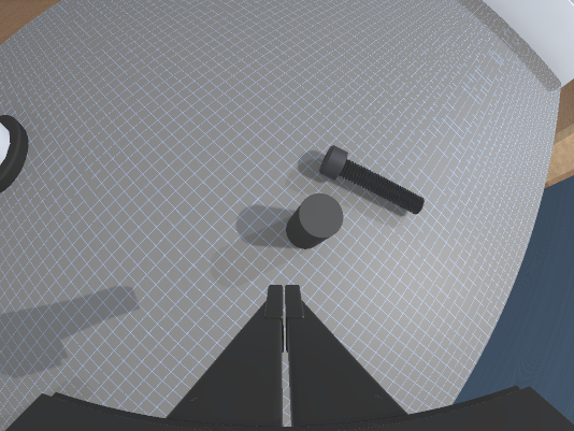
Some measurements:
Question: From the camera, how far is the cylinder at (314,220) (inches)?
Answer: approximately 9.3in

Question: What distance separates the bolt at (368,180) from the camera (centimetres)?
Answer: approximately 29.1cm

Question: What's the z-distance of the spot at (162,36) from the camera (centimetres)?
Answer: approximately 31.9cm

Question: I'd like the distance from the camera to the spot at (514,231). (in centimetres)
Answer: approximately 34.3cm

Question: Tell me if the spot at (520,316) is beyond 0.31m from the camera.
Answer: yes

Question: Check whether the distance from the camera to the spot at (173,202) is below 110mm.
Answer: no

